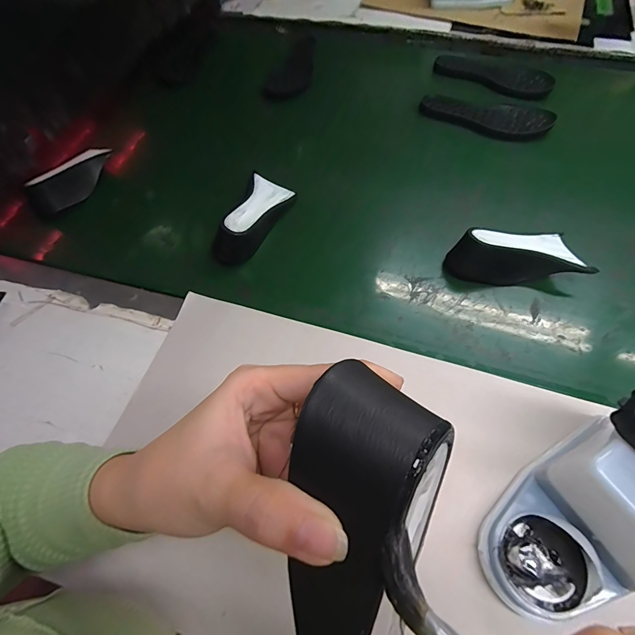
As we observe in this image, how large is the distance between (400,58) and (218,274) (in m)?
0.649

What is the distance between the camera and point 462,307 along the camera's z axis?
0.450m

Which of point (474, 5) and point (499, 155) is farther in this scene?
point (474, 5)

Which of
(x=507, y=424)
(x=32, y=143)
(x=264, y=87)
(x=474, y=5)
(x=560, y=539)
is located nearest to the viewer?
(x=560, y=539)

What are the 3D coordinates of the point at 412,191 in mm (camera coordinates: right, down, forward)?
(153, -203, 558)

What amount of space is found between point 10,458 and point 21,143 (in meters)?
0.496

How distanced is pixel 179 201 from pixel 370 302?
0.570 m

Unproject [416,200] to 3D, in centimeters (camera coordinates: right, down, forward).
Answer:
(15.6, -18.5, 54.7)

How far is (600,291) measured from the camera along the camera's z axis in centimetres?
45.8

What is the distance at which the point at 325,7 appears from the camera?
2.797ft

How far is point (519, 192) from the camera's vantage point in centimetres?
55.3

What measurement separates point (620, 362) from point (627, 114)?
54.7 centimetres

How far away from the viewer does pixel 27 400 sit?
15.73 inches

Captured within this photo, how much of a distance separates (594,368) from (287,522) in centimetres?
43.3

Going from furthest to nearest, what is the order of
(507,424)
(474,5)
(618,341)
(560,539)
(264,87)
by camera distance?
(474,5), (264,87), (618,341), (507,424), (560,539)

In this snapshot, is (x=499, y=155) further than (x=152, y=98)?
No

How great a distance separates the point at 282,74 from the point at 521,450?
0.822 meters

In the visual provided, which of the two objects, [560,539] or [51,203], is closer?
[560,539]

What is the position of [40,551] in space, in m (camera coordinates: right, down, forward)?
(-0.172, 0.145, 0.216)

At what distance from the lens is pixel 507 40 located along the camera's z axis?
752 millimetres

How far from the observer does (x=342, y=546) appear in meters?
0.113

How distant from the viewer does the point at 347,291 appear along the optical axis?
472 mm

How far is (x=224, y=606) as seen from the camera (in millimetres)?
297
